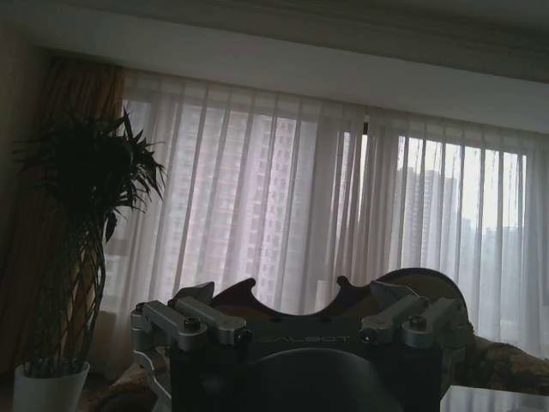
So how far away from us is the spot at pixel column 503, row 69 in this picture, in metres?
1.956
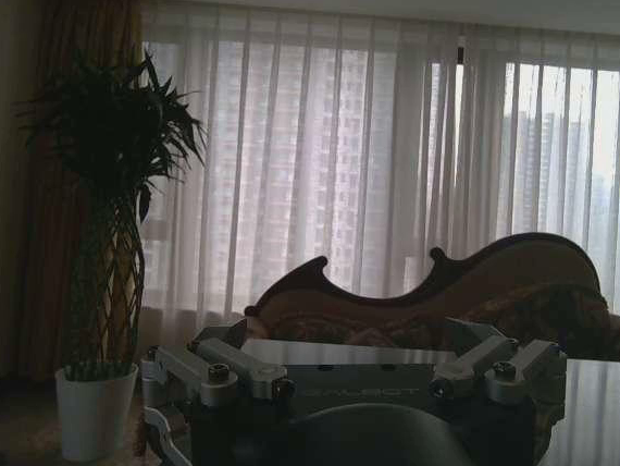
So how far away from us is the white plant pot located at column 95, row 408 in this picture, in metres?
1.794
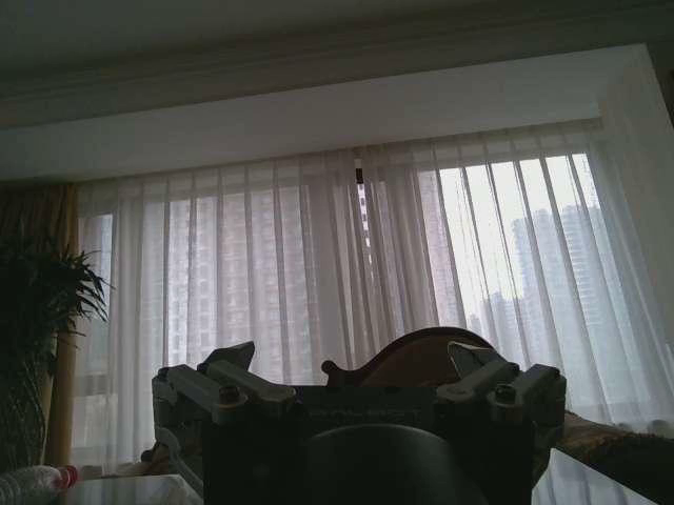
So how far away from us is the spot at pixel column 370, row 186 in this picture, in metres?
2.782
